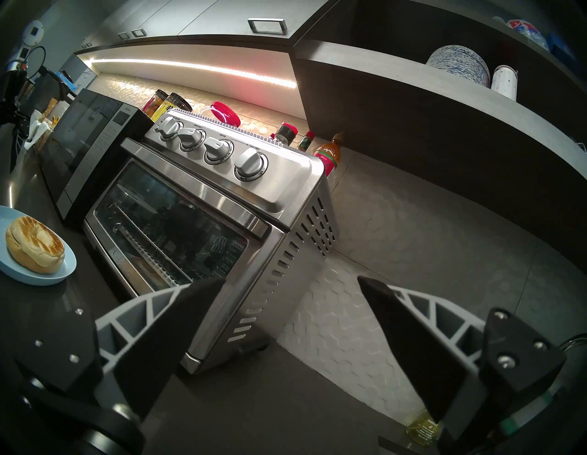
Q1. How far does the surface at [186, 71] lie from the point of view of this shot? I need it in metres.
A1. 0.907

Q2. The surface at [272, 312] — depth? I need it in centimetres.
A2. 38.2

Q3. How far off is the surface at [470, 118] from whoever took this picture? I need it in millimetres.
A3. 370

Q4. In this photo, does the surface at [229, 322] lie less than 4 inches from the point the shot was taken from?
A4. no

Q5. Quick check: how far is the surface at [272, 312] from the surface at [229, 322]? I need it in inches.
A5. 5.2

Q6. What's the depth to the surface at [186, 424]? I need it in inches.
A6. 7.7

